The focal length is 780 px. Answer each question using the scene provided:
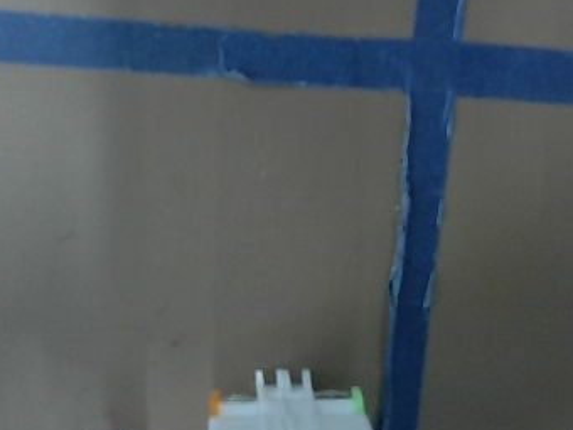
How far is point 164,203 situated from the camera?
0.516 ft

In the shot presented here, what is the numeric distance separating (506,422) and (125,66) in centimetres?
11.2

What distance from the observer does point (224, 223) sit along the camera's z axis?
0.159 metres

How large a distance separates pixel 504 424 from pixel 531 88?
2.91 inches

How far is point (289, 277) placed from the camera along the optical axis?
0.535 feet

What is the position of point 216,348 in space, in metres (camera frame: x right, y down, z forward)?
(-0.015, 0.028, 0.165)

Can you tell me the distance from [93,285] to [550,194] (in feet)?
0.317

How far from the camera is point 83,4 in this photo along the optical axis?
14.7 centimetres

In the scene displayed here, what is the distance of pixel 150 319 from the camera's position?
0.163 meters

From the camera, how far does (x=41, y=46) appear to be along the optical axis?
14.8cm

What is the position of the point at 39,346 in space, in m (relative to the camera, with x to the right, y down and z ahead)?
(-0.051, 0.027, 0.162)

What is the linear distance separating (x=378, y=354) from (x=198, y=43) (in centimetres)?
7.6

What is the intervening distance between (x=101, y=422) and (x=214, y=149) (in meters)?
0.063

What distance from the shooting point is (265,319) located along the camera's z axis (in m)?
0.165

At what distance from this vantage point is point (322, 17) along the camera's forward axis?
0.151m

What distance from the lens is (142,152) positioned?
0.507 feet

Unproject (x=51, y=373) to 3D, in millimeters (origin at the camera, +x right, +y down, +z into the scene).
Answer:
(-49, 33, 164)

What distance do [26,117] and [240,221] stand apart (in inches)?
1.84
